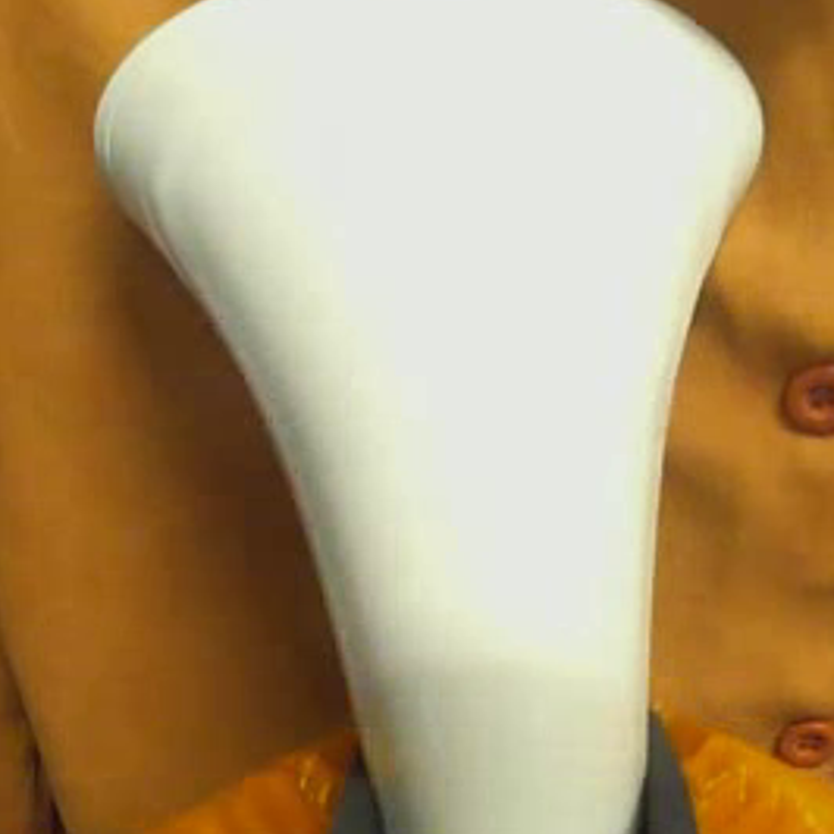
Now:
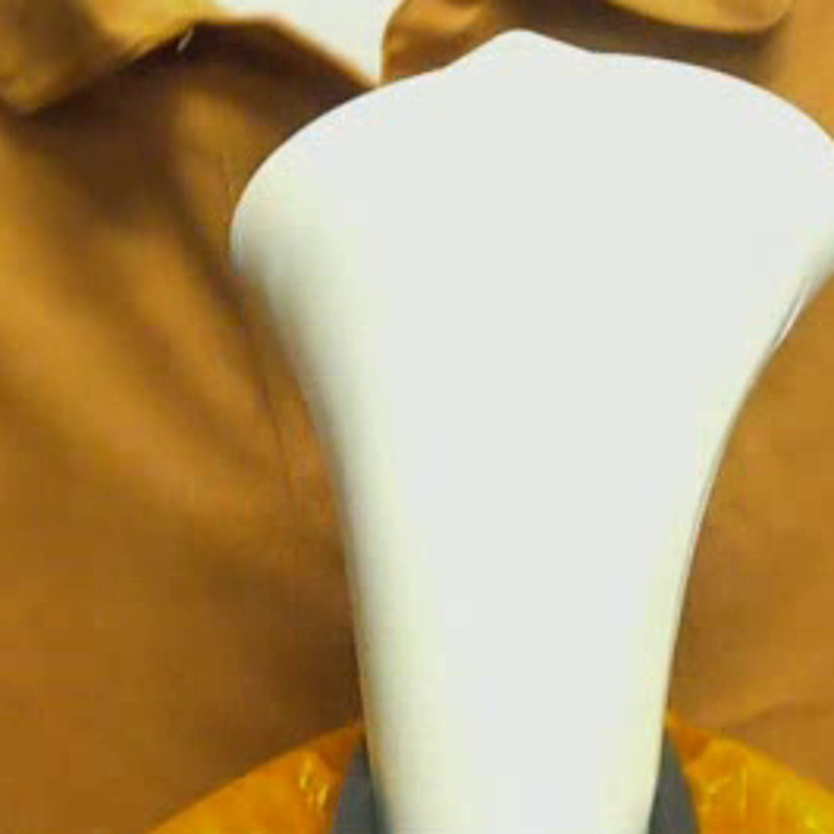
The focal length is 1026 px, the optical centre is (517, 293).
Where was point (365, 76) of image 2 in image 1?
out of view
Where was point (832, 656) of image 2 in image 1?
out of view
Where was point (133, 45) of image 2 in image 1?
out of view
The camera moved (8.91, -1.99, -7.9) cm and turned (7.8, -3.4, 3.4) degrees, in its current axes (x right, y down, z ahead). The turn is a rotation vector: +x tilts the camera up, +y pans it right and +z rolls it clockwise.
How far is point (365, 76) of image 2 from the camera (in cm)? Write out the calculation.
In image 1: out of view, so can't triangulate
Depth by eye ≈ 24.2 cm
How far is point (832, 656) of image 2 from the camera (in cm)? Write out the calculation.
In image 1: out of view, so can't triangulate
Depth by eye ≈ 25.1 cm
